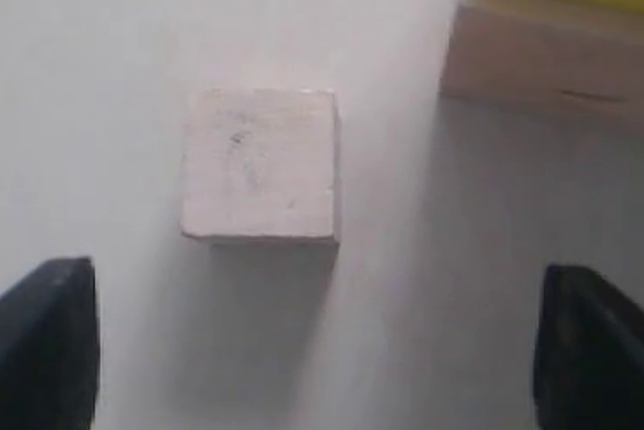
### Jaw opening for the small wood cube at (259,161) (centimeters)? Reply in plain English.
The span of the small wood cube at (259,161) from edge to edge is 4.0 centimeters.

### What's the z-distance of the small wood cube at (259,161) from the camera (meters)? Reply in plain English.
The estimated depth of the small wood cube at (259,161) from the camera is 0.226 meters.

